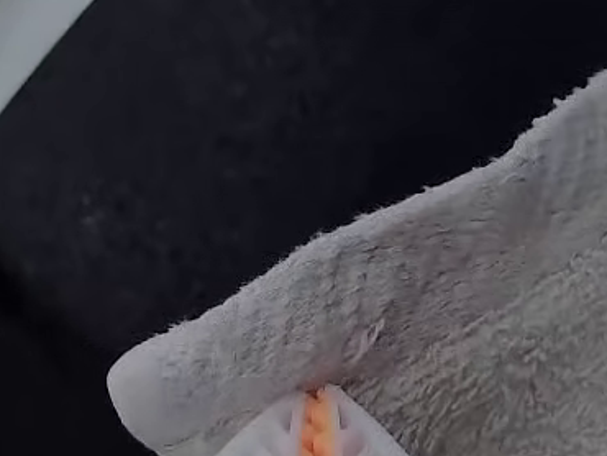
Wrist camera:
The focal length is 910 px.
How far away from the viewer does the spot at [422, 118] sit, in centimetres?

25.1 centimetres

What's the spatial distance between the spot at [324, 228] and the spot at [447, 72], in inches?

2.2 inches

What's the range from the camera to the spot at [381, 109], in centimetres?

26.3 centimetres

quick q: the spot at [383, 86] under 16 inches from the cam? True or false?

true

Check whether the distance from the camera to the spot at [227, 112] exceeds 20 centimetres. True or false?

true

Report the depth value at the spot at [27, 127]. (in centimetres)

41.9 centimetres

